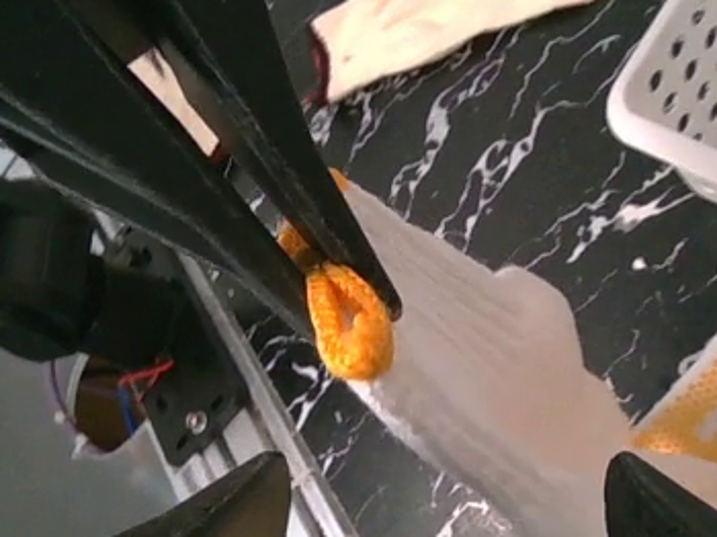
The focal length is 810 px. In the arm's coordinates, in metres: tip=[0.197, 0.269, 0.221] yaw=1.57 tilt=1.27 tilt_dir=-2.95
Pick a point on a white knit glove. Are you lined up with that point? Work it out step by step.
White knit glove: pixel (398, 25)
Where the gripper would land if lowered straight down: (477, 479)
Gap right in the picture ≈ -0.155 m
Gap up in the picture ≈ 0.323 m
Picture right, in the arm's axes = (cos(yaw), sin(yaw)) = (cos(1.57), sin(1.57)) = (0.001, 1.000)
Picture up, in the arm's axes = (-sin(yaw), cos(yaw)) = (-1.000, 0.001)
Move = gap right × picture right + gap up × picture up = -0.155 × (0.001, 1.000) + 0.323 × (-1.000, 0.001) = (-0.323, -0.155) m
New position = tip + move = (0.197, 0.269) + (-0.323, -0.155) = (-0.126, 0.114) m
Distance to move = √((-0.323)² + (-0.155)²) = 0.358 m
Lined up (within 0.02 m)? 0.358 ≥ 0.02, so no
